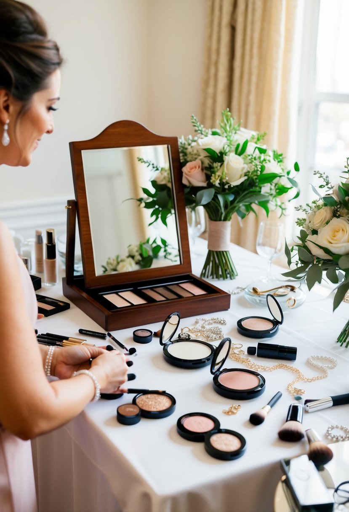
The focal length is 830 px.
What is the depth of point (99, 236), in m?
1.641
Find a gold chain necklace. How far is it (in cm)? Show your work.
Location: (281, 365)
Opposite edges: (229, 356), (327, 374)
Span in the image = √((327 - 229)² + (374 - 356)²) = 100 px
True span ≈ 16.9 cm
Depth = focal length · true span / span in the image = 830 · 16.9 / 100 = 140.3 cm
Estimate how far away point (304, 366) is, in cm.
140.1
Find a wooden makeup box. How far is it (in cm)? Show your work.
Location: (130, 227)
Opposite edges: (107, 127), (149, 322)
Span in the image = √((149 - 107)² + (322 - 127)²) = 199 px
True span ≈ 39.7 cm
Depth = focal length · true span / span in the image = 830 · 39.7 / 199 = 165.6 cm
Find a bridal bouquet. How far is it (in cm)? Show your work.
Location: (231, 182)
Opposite edges: (225, 277), (228, 110)
Span in the image = √((228 - 225)² + (277 - 110)²) = 167 px
True span ≈ 34.5 cm
Depth = focal length · true span / span in the image = 830 · 34.5 / 167 = 171.5 cm
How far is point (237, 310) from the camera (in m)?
1.618
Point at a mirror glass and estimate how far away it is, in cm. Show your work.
Location: (127, 212)
Opposite edges: (123, 148), (137, 270)
Span in the image = √((137 - 123)² + (270 - 148)²) = 123 px
True span ≈ 25.0 cm
Depth = focal length · true span / span in the image = 830 · 25.0 / 123 = 168.7 cm
